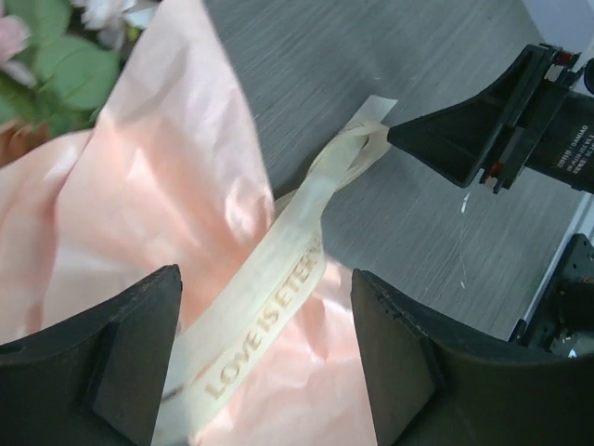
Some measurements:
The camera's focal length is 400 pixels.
what is distance between the surface at column 106, row 163 and the surface at column 395, row 202 Answer: Around 27.4 centimeters
Quick one: depth of the surface at column 106, row 163? Answer: Around 22.9 centimeters
how far is it the surface at column 268, row 33 to the surface at column 315, row 389 Answer: Around 29.2 centimeters
What's the range from the camera to the surface at column 166, row 201? Answer: Around 24.6 centimeters
i need the depth for the surface at column 395, row 202 Answer: Around 40.4 centimeters
The surface at column 582, row 28 is how far from the surface at column 166, row 201? Answer: Around 58.9 centimeters
Is it more than 26 centimeters from the camera to the surface at column 268, row 33? (yes/no) Answer: Yes
checking depth order, the surface at column 582, row 28 or the surface at column 238, row 362 nearer the camera? Answer: The surface at column 238, row 362
